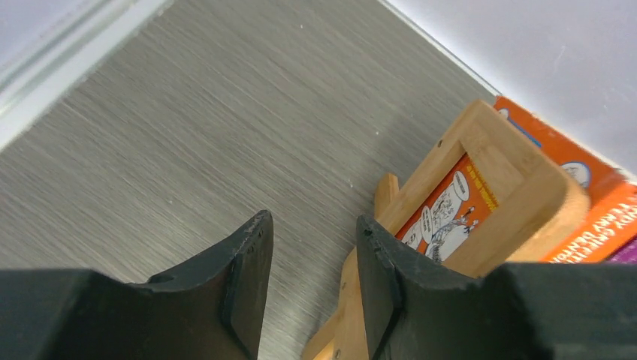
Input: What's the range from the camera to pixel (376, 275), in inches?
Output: That's 3.7 inches.
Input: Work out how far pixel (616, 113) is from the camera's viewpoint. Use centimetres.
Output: The depth is 38.7 centimetres.
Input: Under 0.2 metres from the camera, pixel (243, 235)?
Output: Yes.
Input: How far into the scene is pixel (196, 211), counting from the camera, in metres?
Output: Depth: 0.319 metres.
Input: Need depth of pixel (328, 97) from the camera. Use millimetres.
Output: Looks like 376 millimetres.
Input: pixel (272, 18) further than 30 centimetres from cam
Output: Yes.
